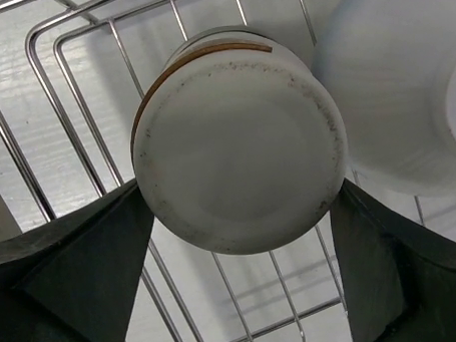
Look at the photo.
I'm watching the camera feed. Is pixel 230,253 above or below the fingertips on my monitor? below
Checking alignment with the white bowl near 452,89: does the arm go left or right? right
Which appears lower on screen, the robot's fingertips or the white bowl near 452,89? the robot's fingertips
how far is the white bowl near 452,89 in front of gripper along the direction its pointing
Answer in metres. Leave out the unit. 0.024
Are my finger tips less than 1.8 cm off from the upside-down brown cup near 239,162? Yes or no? no
